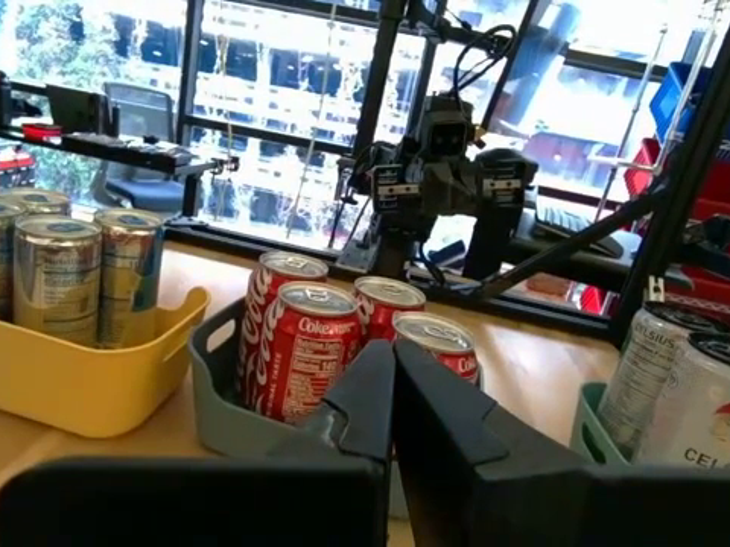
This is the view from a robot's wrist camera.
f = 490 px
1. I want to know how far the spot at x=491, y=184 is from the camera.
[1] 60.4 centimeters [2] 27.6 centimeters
[1]
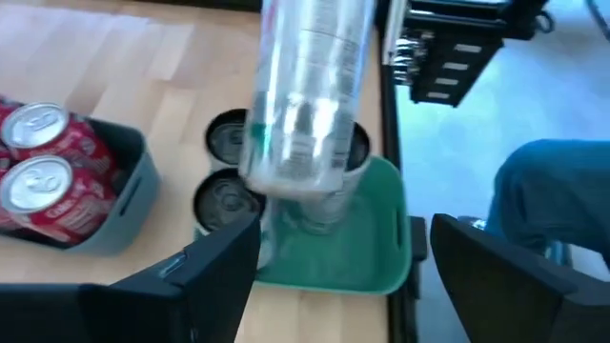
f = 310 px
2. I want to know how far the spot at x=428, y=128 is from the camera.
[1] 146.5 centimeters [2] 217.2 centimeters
[1]
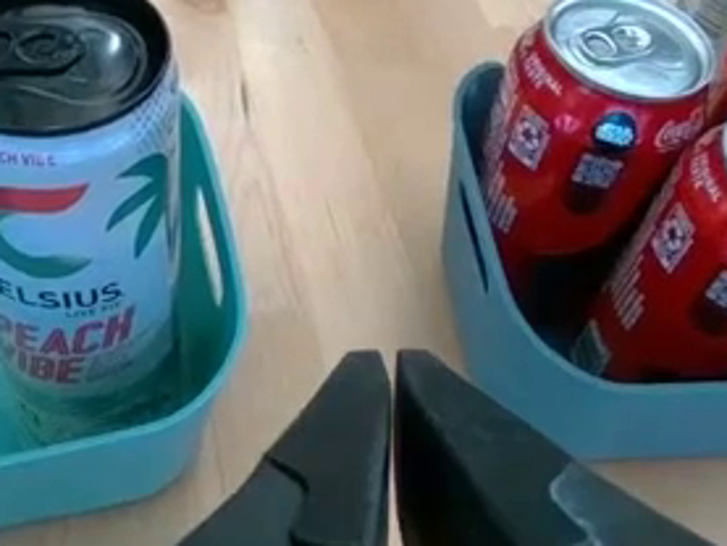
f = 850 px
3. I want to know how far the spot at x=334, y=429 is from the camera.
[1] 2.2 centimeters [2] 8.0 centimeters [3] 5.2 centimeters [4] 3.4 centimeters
[2]
